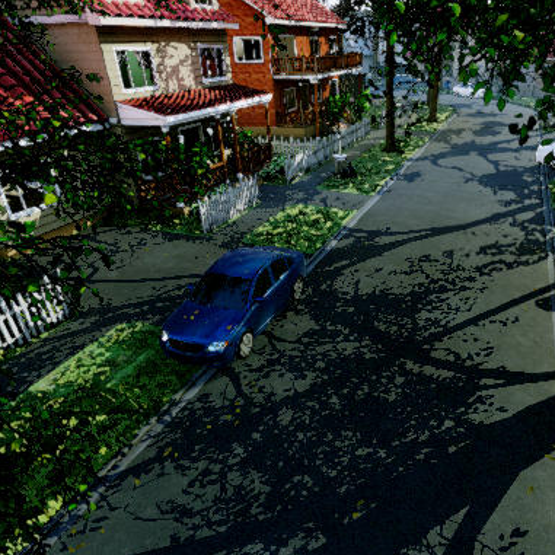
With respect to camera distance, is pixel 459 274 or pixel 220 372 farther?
pixel 459 274

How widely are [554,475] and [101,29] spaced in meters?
18.0

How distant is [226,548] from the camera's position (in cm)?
591

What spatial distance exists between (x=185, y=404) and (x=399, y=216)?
39.2 feet

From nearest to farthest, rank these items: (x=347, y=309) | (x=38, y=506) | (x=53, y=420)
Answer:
(x=38, y=506)
(x=53, y=420)
(x=347, y=309)

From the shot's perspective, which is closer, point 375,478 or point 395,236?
point 375,478

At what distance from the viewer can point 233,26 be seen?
22.9 meters

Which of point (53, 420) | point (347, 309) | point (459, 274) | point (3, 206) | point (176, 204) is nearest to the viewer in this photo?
point (53, 420)

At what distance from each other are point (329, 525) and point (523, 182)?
65.2 ft

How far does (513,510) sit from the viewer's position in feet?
19.2

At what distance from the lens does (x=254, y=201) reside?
19748 mm

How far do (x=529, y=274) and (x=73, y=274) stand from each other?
13.0 m

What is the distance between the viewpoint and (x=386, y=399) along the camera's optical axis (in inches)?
325

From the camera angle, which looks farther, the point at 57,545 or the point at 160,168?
the point at 57,545

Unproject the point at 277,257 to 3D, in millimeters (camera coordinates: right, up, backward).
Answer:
(48, 425, -11283)

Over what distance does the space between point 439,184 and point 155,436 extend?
17951 mm

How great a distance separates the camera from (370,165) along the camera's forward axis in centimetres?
2505

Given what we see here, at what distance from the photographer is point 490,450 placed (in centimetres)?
687

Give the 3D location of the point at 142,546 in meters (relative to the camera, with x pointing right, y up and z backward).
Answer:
(-1.80, -3.62, -6.10)

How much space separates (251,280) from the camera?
11115 millimetres

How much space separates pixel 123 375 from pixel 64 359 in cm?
152

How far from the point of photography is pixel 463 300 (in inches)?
449

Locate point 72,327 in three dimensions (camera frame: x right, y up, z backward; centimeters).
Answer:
(-477, -125, -1161)
